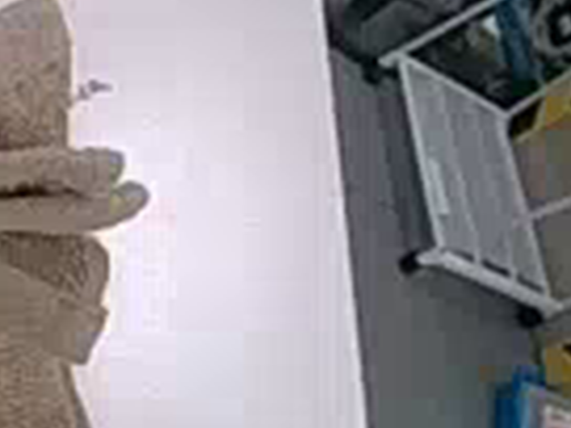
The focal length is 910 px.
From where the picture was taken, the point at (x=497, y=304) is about 2.2 m away.
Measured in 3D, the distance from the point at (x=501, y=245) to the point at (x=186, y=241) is 1.8 m.
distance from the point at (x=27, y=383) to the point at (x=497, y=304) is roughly 2.0 m
